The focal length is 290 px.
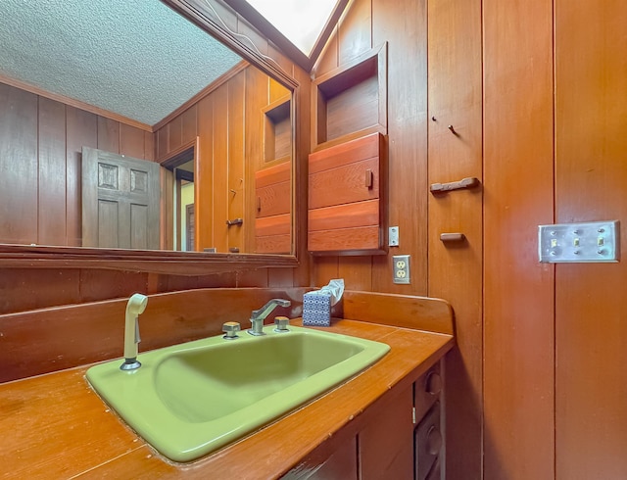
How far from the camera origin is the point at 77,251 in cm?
64

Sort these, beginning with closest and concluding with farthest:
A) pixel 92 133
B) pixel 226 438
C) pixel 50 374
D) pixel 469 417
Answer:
pixel 226 438, pixel 50 374, pixel 92 133, pixel 469 417

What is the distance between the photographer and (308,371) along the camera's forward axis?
0.89 metres

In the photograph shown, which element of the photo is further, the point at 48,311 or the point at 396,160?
the point at 396,160

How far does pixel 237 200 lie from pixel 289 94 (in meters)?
0.53

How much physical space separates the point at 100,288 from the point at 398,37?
4.07 feet

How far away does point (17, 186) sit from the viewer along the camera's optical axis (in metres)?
0.60

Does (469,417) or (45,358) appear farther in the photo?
(469,417)

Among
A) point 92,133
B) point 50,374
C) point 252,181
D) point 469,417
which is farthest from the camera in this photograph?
point 252,181

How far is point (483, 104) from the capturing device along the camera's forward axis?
883 mm

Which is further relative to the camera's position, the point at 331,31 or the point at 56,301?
the point at 331,31

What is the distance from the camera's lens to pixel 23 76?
63 cm

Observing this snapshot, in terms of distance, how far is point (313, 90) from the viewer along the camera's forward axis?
131cm

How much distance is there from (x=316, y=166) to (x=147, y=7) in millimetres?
729

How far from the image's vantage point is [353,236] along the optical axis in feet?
3.66

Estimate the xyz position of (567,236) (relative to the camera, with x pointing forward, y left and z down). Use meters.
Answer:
(0.74, -0.65, -0.01)

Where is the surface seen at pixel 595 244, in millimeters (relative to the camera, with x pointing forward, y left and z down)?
(704, -682, 11)

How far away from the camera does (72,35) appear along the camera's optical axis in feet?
2.31

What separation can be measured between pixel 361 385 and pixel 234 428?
9.9 inches

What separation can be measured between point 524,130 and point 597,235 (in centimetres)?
33

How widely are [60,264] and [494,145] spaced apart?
1146 millimetres

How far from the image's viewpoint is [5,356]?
54cm

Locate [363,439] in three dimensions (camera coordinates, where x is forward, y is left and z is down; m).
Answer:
(0.48, -0.08, 0.33)
